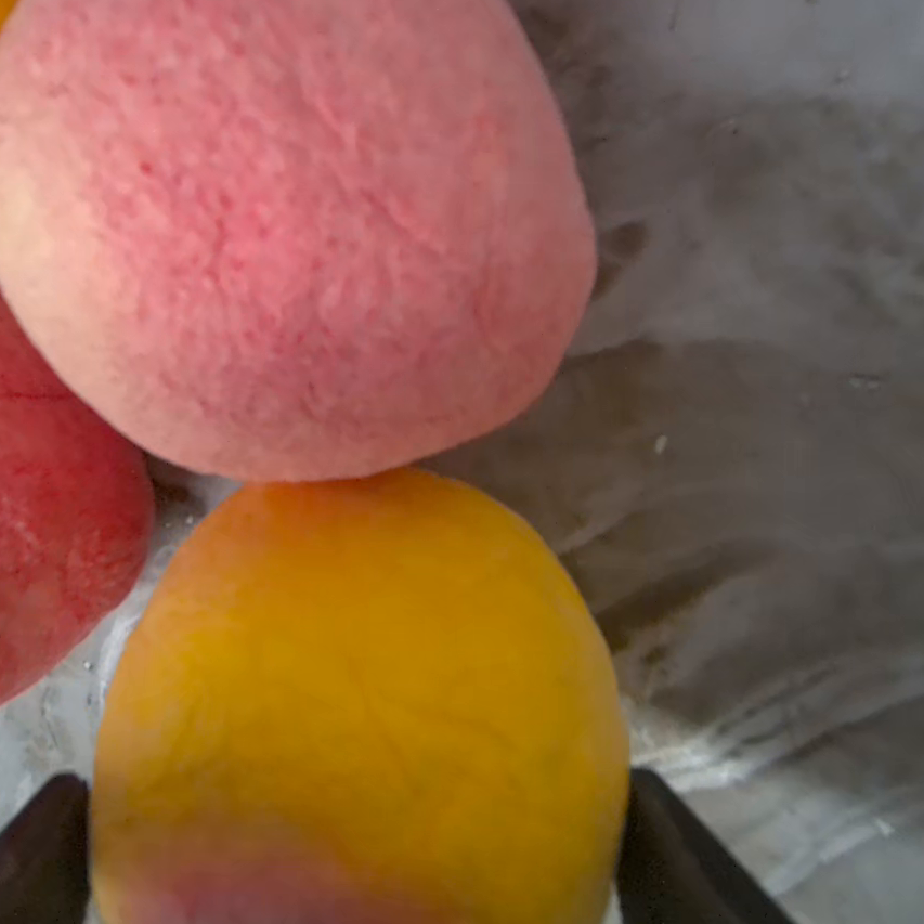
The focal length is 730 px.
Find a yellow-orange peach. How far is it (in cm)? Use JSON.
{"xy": [366, 705], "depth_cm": 7.6}
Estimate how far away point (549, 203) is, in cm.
7.5
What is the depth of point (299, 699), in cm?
7.7
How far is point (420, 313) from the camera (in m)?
0.072
